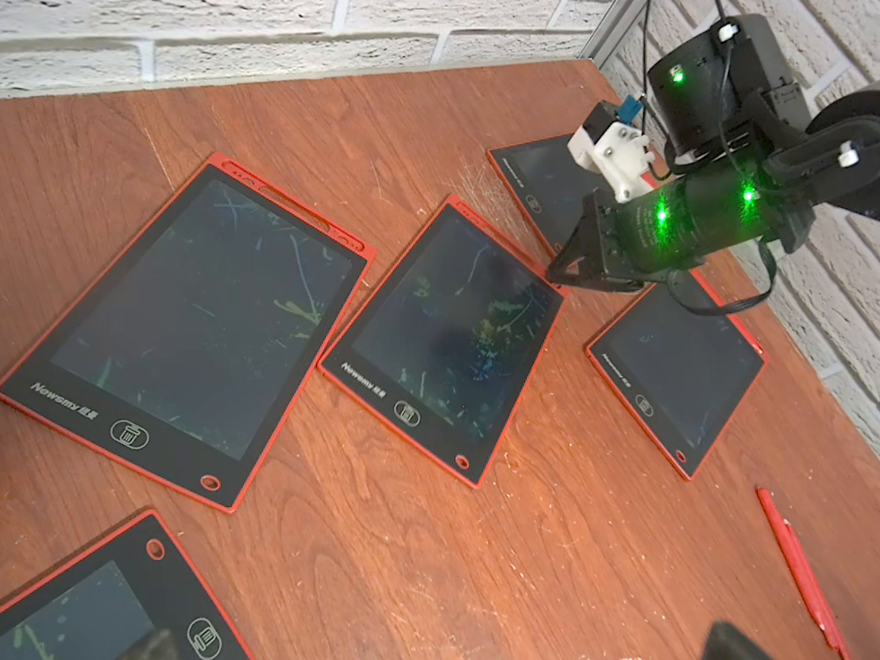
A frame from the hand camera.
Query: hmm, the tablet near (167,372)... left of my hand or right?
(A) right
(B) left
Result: (B)
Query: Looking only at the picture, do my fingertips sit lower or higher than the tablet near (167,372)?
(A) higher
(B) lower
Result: (B)
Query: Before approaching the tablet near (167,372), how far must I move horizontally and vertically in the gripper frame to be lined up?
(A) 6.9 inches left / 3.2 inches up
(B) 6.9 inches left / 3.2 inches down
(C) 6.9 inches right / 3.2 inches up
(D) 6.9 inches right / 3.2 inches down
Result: (B)
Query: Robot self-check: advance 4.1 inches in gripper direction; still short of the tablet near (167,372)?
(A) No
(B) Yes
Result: (B)
